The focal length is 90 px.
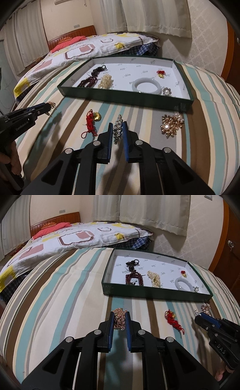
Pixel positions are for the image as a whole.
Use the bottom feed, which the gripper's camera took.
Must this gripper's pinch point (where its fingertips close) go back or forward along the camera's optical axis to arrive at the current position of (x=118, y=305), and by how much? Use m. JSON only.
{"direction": "forward", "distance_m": 0.051}

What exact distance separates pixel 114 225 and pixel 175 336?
105.9 centimetres

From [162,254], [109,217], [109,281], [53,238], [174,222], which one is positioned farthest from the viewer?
[109,217]

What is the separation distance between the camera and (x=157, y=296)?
19.3cm

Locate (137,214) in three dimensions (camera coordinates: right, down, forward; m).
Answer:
(0.189, -0.852, 0.734)

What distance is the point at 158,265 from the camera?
315mm

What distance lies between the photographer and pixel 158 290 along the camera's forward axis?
0.582 feet

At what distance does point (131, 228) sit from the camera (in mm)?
760

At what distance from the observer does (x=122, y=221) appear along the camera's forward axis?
955 millimetres

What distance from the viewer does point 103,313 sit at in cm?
16.7

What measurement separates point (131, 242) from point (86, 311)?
2.585 feet

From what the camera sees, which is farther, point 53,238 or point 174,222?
point 174,222

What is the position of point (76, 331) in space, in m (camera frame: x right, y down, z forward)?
(-0.074, 0.069, 0.135)

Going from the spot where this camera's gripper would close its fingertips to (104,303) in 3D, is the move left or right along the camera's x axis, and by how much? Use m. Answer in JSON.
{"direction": "left", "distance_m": 0.032}

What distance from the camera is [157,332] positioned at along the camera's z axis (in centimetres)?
14.5

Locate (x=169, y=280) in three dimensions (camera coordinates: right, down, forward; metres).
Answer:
(0.152, -0.034, 0.254)

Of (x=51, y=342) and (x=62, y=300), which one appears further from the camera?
(x=62, y=300)

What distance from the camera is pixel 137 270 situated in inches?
10.92

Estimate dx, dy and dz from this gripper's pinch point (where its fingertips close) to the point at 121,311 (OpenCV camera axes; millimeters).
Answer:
(2, -7, -1)

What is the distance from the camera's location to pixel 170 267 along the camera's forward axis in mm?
315

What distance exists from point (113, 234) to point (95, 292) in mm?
635

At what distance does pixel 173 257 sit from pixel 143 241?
54.2 cm

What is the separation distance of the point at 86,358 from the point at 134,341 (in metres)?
0.039

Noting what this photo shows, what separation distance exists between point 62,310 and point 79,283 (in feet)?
0.275

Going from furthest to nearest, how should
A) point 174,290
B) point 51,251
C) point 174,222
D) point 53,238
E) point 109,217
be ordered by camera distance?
point 109,217 → point 174,222 → point 53,238 → point 51,251 → point 174,290

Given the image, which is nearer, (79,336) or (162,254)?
(79,336)

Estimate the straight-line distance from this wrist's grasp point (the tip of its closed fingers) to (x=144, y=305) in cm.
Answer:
7.6
